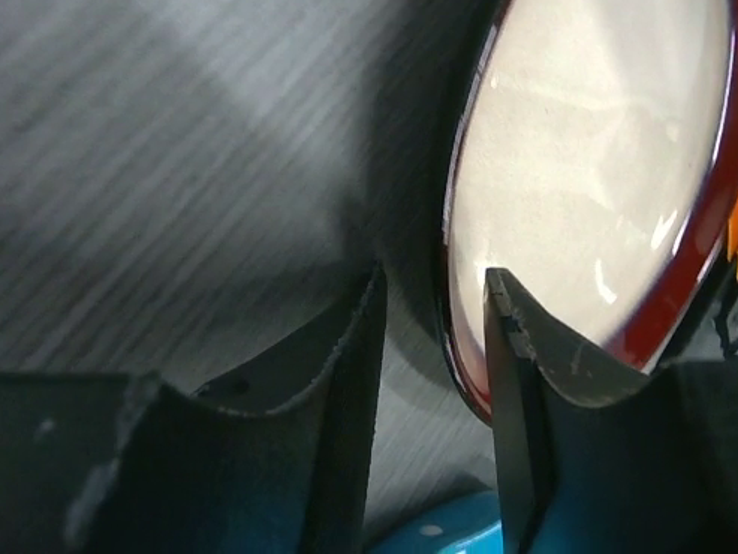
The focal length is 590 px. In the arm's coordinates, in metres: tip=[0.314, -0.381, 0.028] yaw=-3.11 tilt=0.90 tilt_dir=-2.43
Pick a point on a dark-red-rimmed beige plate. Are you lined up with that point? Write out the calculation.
Dark-red-rimmed beige plate: at (607, 123)
Spot straight below the gripper: (406, 255)
Gap right in the image: about 0.080 m
Gap up in the image: about 0.024 m
Image right, in the arm's axes = (cos(yaw), sin(yaw)) = (cos(-3.11), sin(-3.11)) = (-1.000, -0.032)
Image up, in the arm's axes = (-sin(yaw), cos(yaw)) = (0.032, -1.000)
Move = gap right * image right + gap up * image up = 0.080 * (-1.000, -0.032) + 0.024 * (0.032, -1.000) = (-0.079, -0.027) m
Target = tip + move = (0.314, -0.381) + (-0.079, -0.027) = (0.235, -0.408) m
Length of the move = sqrt((-0.079)^2 + (-0.027)^2) = 0.083 m
Lined up (within 0.02 m)? 0.083 >= 0.02, so no
